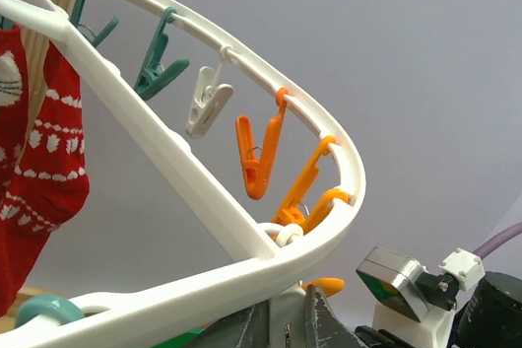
which way to nudge the arm for the orange clip @ (x=257, y=176), left or right
Left.
Along the approach direction, how far is the orange clip @ (x=257, y=176) past the fingertips? A rough figure will do.
113 mm forward.
How far are the tips of the gripper jaws from the teal clip @ (x=53, y=306)? A rough figure will do.
I estimate 80 mm.
